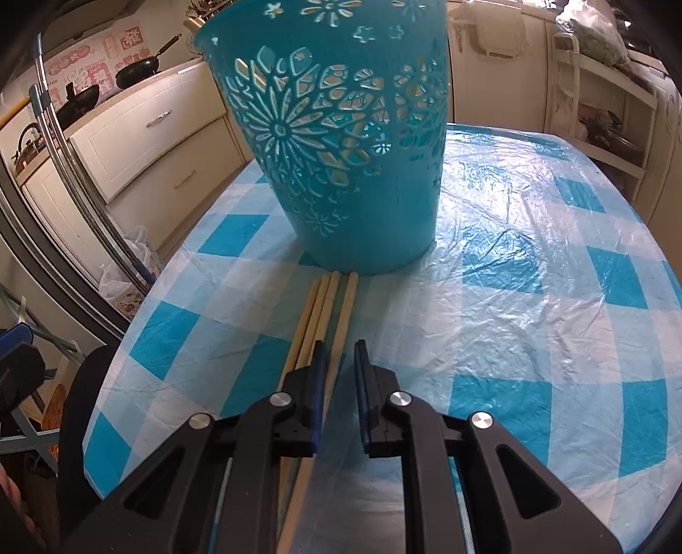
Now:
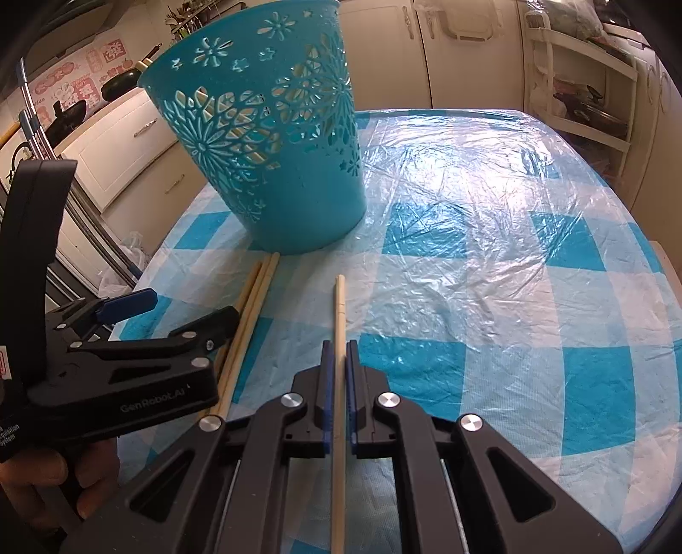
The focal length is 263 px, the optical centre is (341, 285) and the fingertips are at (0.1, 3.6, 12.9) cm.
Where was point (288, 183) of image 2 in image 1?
[382, 195]
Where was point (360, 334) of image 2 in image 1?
[453, 375]
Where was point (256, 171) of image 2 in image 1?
[350, 173]
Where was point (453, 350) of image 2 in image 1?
[541, 390]
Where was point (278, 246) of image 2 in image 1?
[342, 265]
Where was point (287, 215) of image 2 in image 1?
[369, 232]
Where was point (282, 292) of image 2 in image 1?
[355, 323]
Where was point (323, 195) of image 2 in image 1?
[411, 213]
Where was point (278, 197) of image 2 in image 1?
[363, 209]
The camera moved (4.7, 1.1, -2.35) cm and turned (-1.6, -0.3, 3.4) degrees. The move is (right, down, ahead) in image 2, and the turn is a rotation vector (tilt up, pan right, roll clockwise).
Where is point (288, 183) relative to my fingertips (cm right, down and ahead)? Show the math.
Same point in image 1: (382, 195)
Lens distortion: small
Corrected for the turn = (382, 195) rotated by (1.6, 0.3, -3.4) degrees = (378, 184)
Parallax in x = 378 - 288 = 90 px
Pixels from centre = 378 - 341 = 37 px
Depth = (focal length * move right - pixels from centre * move ahead) / parallax = (263 * 4.7 - 37 * (-2.35)) / 90 = (1236.1 - (-86.95)) / 90 = 1323.05 / 90 = 14.7 cm
Right of the camera ~ -3.2 cm
Down from the camera ~ -6.1 cm
Offset = (right, down, depth) - fingertips = (-3.2, -6.1, 14.7) - (0.1, 3.6, 12.9) = (-3.3, -9.7, 1.8) cm
Would closing now pinch that exact spot? no
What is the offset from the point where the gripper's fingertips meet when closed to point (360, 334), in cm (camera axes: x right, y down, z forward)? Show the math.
Same point in image 1: (453, 375)
Lens distortion: too large to triangulate
Estimated depth ~ 13.6 cm
Right of the camera = (x - centre x) * depth / focal length = (360 - 341) * 13.6 / 263 = 1.0 cm
Down from the camera = (y - centre y) * depth / focal length = (334 - 285) * 13.6 / 263 = 2.5 cm
Offset = (right, down, depth) - fingertips = (1.0, 2.5, 13.6) - (0.1, 3.6, 12.9) = (0.9, -1.1, 0.7) cm
Would closing now pinch that exact spot? maybe
